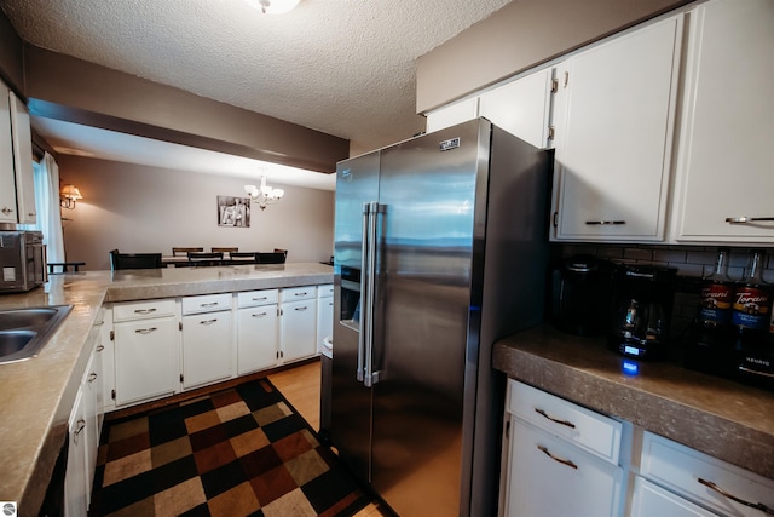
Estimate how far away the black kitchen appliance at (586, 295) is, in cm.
130.9
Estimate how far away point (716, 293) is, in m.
1.03
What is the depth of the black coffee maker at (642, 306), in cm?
108.0
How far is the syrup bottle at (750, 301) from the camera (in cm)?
96.5
